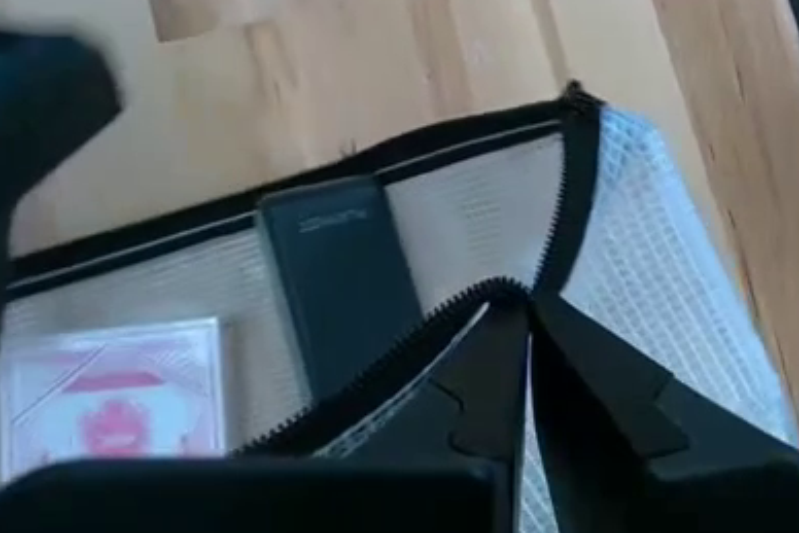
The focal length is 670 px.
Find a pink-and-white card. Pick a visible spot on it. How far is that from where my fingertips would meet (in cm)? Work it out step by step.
Where the fingertips would meet: at (534, 332), depth ≈ 11.0 cm
Pink-and-white card: at (112, 394), depth ≈ 21.7 cm
Forward = object depth − fingertip depth = 21.7 − 11.0 = 10.7 cm
Right of the fingertips ≈ -12.8 cm
Down from the fingertips ≈ 4.0 cm
Straight-line distance = √(forward² + right² + down²) = √(10.7² + (-12.8)² + 4.0²) = 17.2 cm
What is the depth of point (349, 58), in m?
0.237
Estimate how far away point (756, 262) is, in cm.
23.7
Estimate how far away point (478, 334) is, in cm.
8.7
